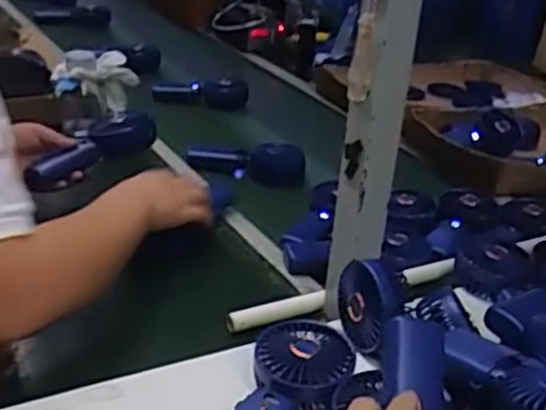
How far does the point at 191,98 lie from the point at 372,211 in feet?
2.883

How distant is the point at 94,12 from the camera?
7.148ft

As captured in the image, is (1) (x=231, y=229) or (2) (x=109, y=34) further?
(2) (x=109, y=34)

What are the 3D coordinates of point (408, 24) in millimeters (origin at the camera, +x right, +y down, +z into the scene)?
(119, -158, 642)

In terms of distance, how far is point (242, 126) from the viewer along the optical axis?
1.493 metres

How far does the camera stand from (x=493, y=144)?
1.428 meters

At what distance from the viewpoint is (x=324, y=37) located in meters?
2.035

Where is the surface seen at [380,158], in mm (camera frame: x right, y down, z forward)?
(103, -44, 702)

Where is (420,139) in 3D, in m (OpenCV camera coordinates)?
(0.298, -0.133, 1.473)

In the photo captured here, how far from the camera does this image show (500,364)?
54.2cm

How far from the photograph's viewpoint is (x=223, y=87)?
1.543 m

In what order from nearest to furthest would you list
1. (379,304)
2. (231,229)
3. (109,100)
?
(379,304) → (231,229) → (109,100)

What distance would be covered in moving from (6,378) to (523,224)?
0.714m

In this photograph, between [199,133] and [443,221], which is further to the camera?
[199,133]

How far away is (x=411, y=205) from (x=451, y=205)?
0.065 m

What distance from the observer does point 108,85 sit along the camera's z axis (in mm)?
1203

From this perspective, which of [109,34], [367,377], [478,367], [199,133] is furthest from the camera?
[109,34]

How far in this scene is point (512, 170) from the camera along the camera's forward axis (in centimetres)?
123.6

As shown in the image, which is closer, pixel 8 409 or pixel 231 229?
pixel 8 409

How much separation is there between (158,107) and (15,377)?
0.872 m

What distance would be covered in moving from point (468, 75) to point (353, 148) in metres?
1.352

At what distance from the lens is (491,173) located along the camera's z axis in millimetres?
1226

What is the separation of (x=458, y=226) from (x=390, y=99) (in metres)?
0.410
